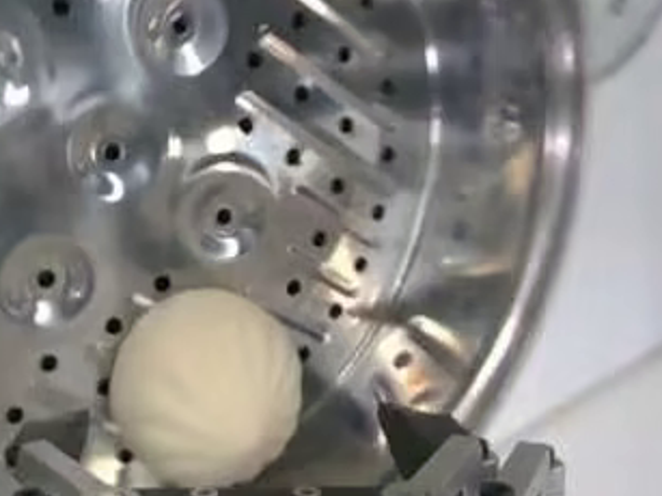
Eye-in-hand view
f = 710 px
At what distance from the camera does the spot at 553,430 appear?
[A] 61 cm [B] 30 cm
[A] 61 cm
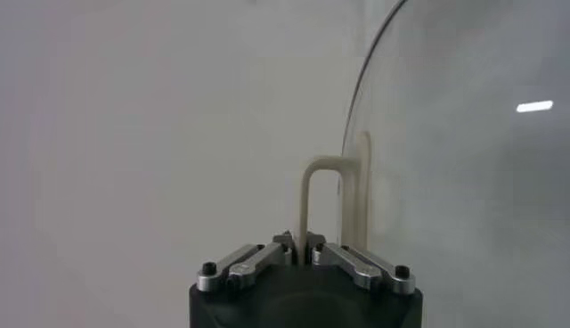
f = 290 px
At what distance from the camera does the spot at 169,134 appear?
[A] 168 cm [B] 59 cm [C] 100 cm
[B] 59 cm
